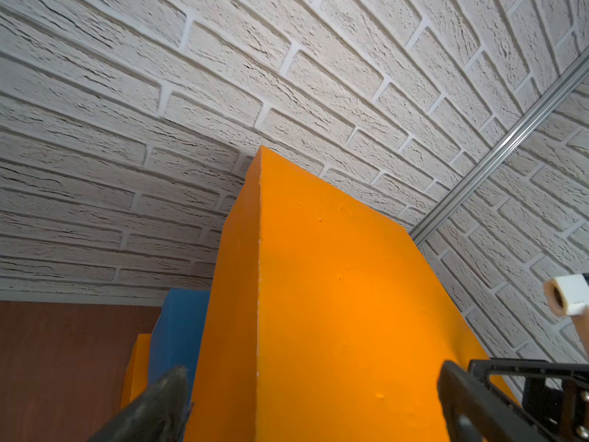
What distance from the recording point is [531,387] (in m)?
0.191

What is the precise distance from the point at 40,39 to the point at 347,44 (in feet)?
1.280

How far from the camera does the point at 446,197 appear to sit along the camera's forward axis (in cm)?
71.7

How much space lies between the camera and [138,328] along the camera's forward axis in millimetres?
556

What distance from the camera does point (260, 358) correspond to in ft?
0.407

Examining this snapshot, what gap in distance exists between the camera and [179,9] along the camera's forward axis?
0.336 m

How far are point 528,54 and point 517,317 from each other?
1.745 ft

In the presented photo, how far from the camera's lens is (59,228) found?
481mm

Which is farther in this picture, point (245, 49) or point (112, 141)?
point (112, 141)

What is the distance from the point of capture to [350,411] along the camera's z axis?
0.125 meters

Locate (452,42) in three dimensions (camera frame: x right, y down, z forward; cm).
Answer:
(28.0, -29.6, 43.5)

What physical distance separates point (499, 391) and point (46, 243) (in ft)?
2.234

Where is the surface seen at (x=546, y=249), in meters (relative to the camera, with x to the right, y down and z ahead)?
(0.571, 0.059, 0.530)

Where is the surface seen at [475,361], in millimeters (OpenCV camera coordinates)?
(155, 113, 205)

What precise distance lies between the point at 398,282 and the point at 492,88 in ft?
1.747

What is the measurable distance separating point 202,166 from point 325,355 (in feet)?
1.359

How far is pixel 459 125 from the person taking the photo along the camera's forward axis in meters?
0.562

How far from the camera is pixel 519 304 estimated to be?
0.549 metres

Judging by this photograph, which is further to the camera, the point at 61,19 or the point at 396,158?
the point at 396,158

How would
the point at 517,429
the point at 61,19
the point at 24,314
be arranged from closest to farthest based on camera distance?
the point at 517,429 < the point at 61,19 < the point at 24,314

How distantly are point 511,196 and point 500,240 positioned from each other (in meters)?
0.108

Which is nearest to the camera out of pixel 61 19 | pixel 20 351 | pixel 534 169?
pixel 61 19

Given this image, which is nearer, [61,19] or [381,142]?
[61,19]
